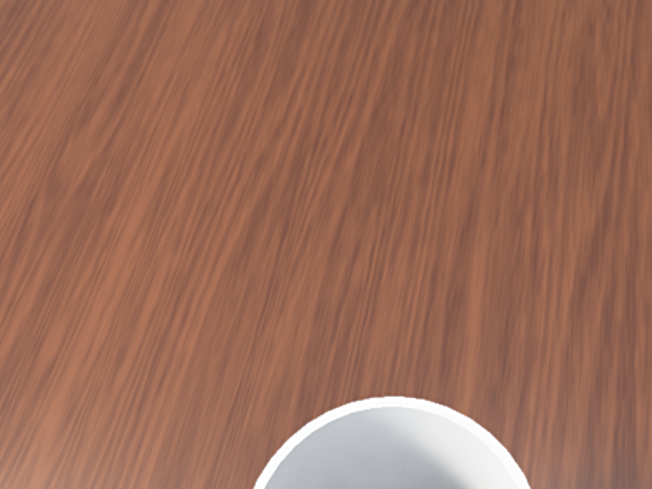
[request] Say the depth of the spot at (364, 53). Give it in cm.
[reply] Approximately 48.1 centimeters.
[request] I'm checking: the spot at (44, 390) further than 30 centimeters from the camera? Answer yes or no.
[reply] Yes.
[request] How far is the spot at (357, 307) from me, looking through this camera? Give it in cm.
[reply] Approximately 37.5 centimeters.
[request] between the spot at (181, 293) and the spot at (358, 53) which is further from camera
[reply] The spot at (358, 53).
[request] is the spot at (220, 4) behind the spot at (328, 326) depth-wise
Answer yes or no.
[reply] Yes.
